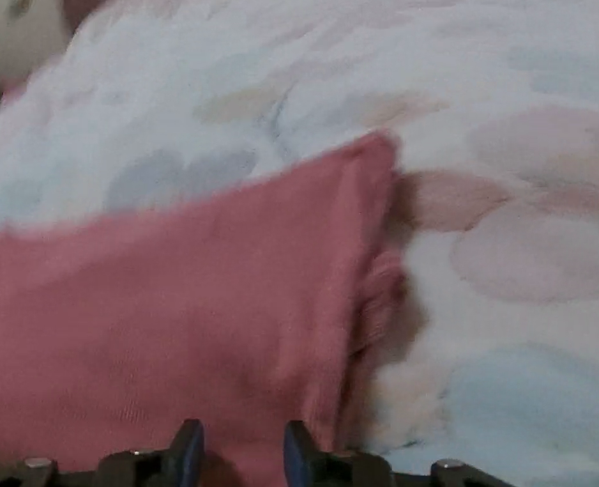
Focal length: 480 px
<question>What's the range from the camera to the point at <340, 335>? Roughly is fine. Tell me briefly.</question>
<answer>Roughly 19 cm.</answer>
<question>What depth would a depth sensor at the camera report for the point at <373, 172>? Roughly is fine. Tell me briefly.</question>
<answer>The depth is 29 cm.</answer>
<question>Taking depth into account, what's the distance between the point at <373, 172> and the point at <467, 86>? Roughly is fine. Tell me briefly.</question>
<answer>Just about 18 cm.</answer>
